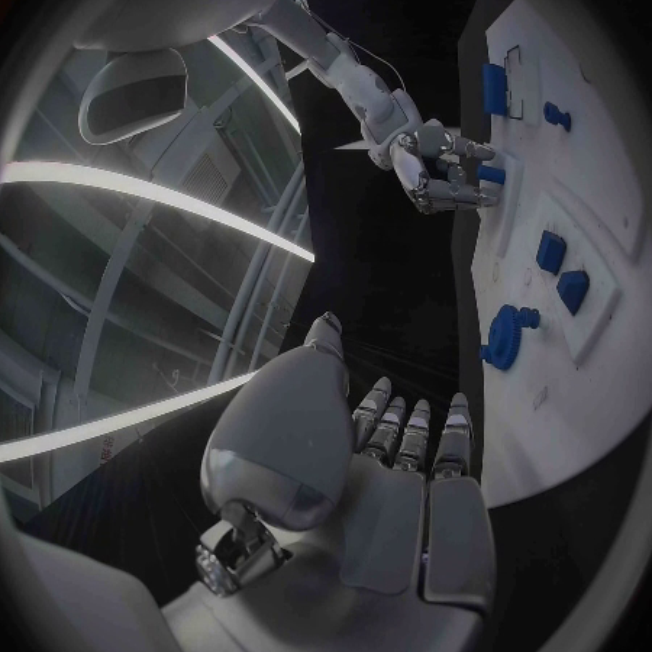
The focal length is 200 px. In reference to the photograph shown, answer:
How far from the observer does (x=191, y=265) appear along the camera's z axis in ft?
5.86

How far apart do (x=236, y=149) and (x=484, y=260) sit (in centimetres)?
293.2

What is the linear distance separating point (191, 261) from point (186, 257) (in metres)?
0.08

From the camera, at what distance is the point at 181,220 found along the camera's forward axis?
1643mm

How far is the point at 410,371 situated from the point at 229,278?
2.07m

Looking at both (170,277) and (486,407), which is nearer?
(486,407)

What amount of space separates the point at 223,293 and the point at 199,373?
80.5 centimetres

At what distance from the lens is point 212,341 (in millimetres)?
2020

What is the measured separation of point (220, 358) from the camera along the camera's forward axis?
1892 mm

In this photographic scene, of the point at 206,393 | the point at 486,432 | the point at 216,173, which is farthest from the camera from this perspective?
the point at 216,173

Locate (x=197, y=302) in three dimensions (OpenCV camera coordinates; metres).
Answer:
(-1.397, -0.221, 1.848)

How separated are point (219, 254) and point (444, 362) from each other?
92.10 inches

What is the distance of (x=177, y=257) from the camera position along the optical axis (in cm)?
165.7

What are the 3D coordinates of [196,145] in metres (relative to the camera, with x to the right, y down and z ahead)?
(-1.558, -1.786, 1.680)

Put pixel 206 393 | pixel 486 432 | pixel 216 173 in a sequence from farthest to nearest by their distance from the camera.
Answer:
1. pixel 216 173
2. pixel 206 393
3. pixel 486 432

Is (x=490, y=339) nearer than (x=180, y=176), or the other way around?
(x=490, y=339)

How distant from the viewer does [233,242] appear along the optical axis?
2123mm

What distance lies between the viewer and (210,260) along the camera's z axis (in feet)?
6.39

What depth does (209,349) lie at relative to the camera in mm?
2007

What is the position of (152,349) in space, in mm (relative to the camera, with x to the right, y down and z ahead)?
(-1801, 182, 1539)

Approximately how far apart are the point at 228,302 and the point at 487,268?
238.6cm

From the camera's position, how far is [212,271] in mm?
1972
